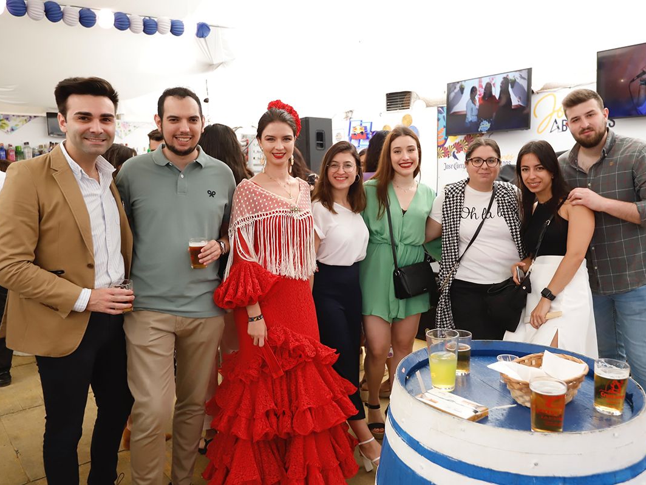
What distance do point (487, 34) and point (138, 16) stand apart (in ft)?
15.1

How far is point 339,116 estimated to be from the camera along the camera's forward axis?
30.7 feet

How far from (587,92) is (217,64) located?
575 cm

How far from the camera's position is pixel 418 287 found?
247 cm

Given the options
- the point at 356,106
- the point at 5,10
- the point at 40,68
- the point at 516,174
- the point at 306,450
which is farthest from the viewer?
the point at 356,106

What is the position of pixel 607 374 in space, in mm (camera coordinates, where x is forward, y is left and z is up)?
(1168, -700, -325)

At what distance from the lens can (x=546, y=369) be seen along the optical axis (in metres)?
1.35

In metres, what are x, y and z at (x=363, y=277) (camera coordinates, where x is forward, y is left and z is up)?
(2.57, -0.22, -0.19)

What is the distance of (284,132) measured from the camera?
2141mm

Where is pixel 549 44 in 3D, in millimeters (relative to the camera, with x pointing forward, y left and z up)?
(6186, -2944, 2580)

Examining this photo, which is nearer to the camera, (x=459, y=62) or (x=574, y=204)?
(x=574, y=204)

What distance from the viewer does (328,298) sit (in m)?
2.40

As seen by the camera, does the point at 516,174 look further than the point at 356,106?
No

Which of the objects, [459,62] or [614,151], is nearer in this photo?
[614,151]

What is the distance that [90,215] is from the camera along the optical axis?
1800 mm

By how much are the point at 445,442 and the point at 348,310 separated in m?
1.40

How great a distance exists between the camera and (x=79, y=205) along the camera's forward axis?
1751 millimetres

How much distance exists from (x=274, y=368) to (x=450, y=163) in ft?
20.5

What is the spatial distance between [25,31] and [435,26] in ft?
17.8

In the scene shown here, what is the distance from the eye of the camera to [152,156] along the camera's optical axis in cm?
203

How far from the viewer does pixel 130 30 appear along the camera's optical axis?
576 centimetres

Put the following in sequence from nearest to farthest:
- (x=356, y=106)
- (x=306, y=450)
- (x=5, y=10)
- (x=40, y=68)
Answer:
(x=306, y=450)
(x=5, y=10)
(x=40, y=68)
(x=356, y=106)

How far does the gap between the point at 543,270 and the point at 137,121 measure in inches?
362
